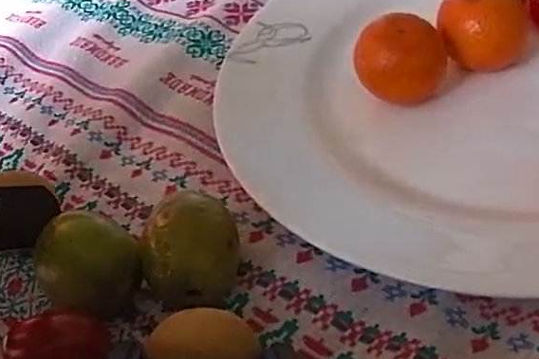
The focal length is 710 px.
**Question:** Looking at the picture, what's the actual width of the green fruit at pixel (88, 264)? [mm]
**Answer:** 31 mm

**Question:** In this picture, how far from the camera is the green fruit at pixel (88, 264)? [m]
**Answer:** 0.187 m

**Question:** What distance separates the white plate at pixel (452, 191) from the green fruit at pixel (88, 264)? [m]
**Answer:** 0.101 m

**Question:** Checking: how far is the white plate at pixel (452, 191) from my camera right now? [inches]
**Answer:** 7.3 in

